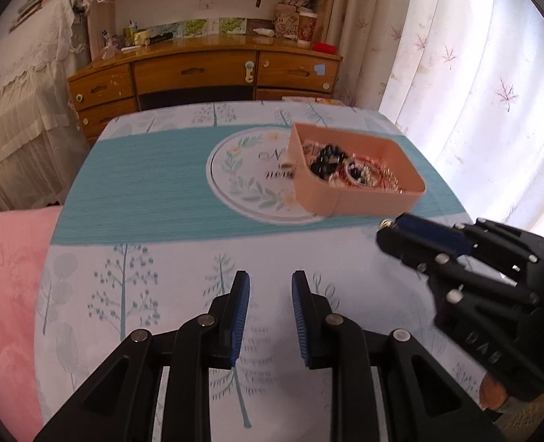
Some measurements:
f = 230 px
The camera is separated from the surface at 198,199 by 9.9 in.
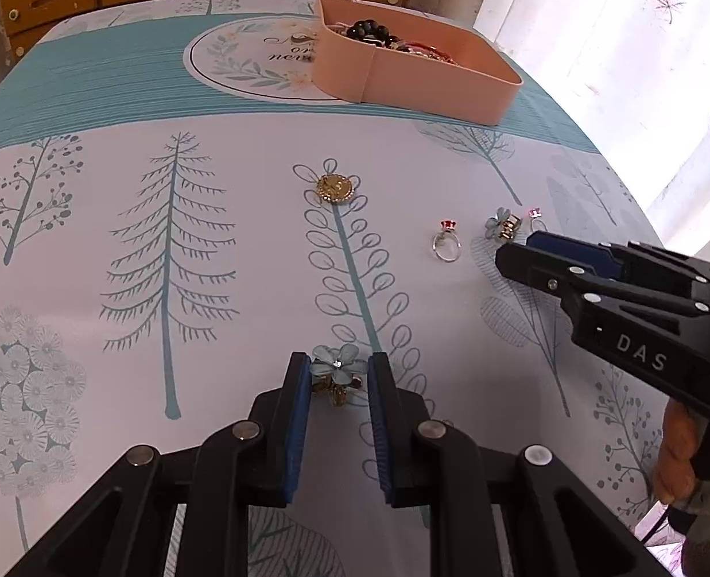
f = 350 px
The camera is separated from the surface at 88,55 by 8.3 in.
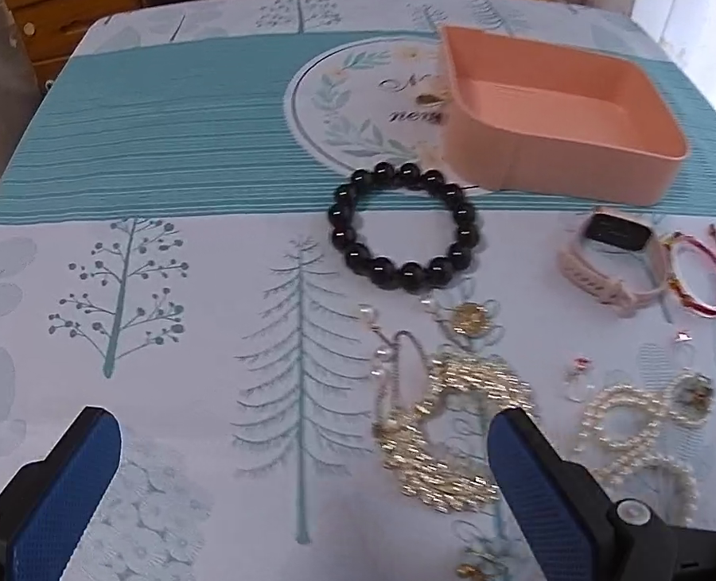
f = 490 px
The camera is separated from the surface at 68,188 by 11.5 in.
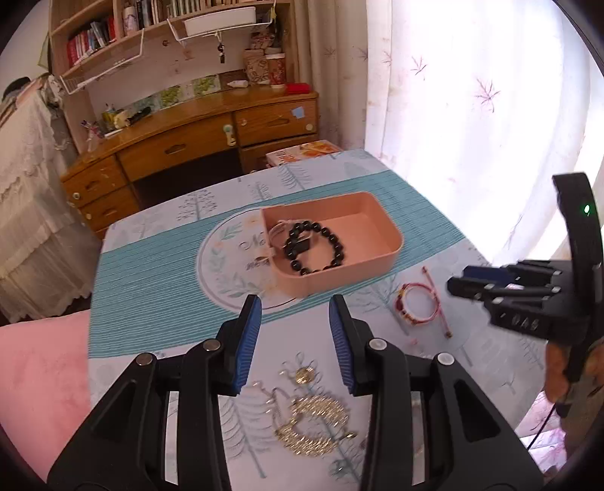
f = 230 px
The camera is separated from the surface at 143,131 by 27.7 in.
